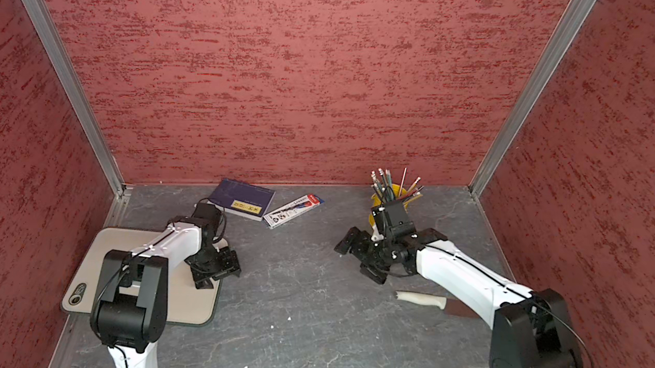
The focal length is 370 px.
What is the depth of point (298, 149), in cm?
115.9
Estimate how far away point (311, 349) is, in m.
0.895
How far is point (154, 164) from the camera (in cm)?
120.9
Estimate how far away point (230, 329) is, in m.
0.925
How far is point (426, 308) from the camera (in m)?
0.965
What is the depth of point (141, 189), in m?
1.222
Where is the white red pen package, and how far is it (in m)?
(302, 205), 1.162 m
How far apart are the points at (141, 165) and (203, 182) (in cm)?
20.3
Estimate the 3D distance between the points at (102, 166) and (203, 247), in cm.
62.3
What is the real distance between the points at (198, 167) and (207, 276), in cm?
45.6
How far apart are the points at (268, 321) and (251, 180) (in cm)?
50.9
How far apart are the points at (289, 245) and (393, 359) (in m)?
0.407
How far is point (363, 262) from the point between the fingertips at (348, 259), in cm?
10.3
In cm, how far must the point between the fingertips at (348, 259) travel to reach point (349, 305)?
13.2
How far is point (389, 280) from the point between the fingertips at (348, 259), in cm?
16.7
